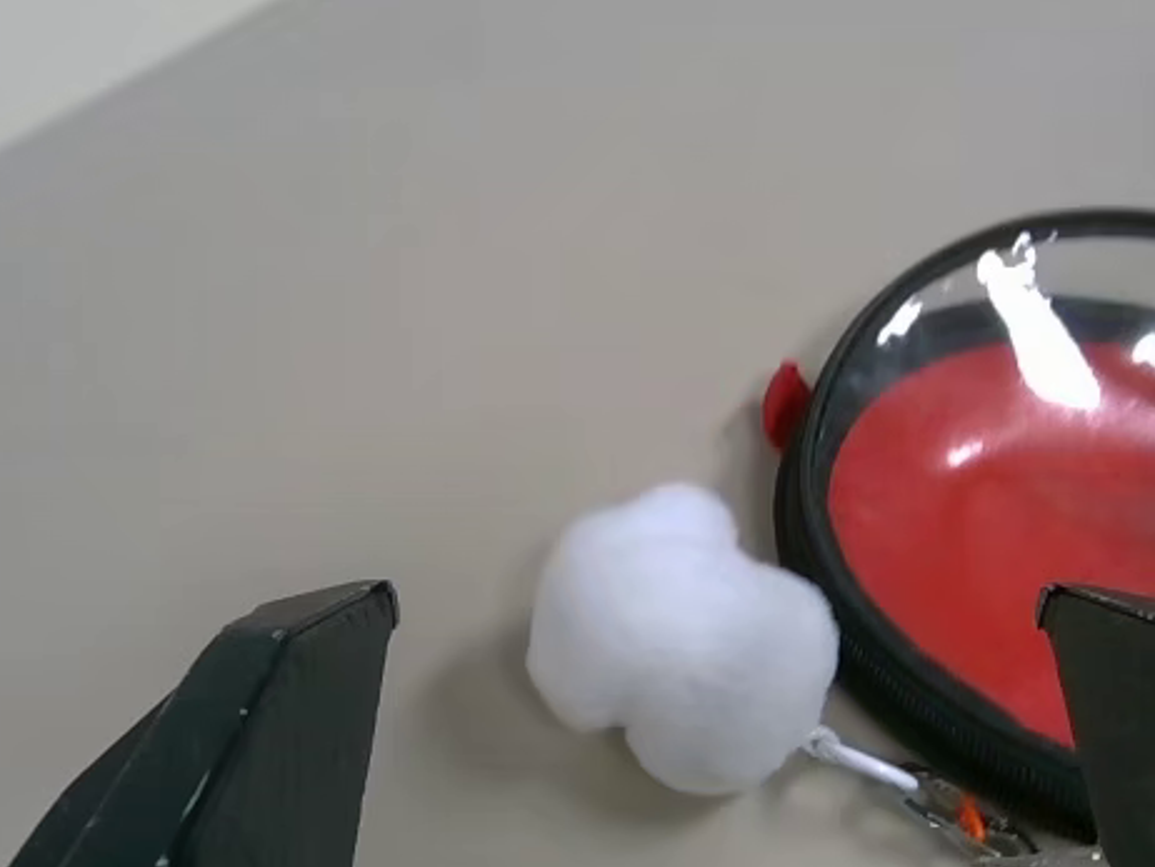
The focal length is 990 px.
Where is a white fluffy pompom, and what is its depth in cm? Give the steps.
Location: (671, 638)
Edges: (564, 536), (791, 751)
Span in the image = sqrt((791 - 564)^2 + (751 - 536)^2) = 313 px
Actual span ≈ 5.8 cm
Distance from the camera = focal length * actual span / span in the image = 990 * 5.8 / 313 = 18.3 cm
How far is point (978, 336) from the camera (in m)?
0.257
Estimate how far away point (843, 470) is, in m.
0.229
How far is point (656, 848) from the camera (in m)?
0.183
